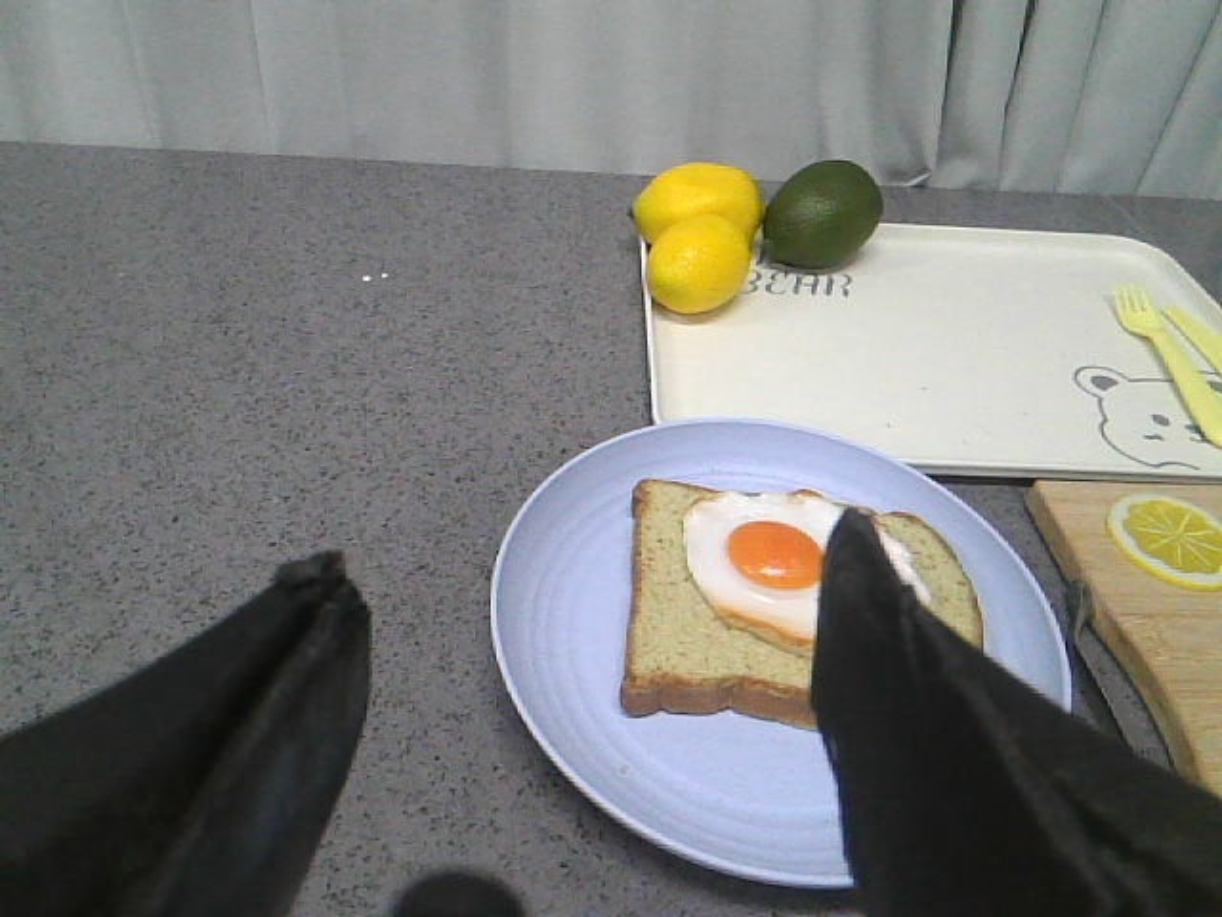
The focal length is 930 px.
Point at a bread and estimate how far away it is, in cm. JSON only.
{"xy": [690, 663], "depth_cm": 35.6}
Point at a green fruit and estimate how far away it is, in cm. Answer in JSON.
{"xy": [825, 211], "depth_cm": 60.7}
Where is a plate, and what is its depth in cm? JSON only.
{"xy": [732, 791], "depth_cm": 34.3}
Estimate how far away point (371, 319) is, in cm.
56.8
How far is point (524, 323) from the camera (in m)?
0.575
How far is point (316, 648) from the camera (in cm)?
9.2
